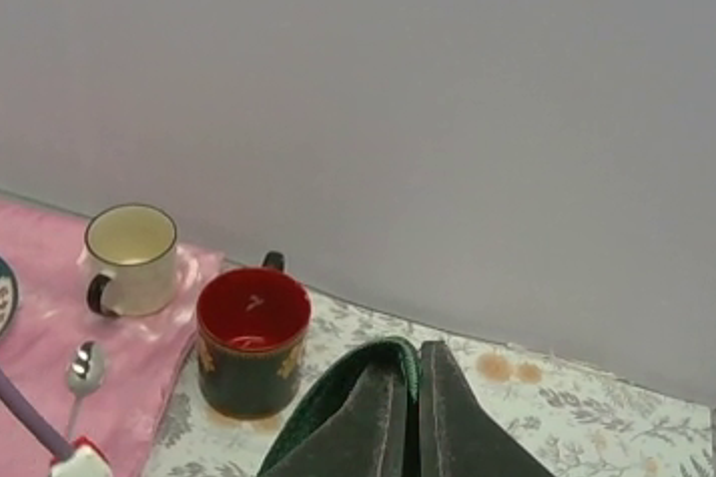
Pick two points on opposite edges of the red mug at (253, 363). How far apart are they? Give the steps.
True span ≈ 14.6 cm
Edge pixels: (253, 267), (253, 417)
Apparent span = 417 − 267 = 150 px
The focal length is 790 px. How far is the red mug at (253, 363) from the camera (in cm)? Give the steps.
Depth = focal length × true span ÷ apparent span = 790 × 14.6 ÷ 150 = 76.9 cm
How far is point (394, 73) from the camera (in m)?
0.73
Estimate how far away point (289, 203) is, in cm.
86.0
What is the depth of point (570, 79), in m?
0.69
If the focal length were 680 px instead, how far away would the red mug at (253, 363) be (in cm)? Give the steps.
Depth = focal length × true span ÷ apparent span = 680 × 14.6 ÷ 150 = 66.2 cm
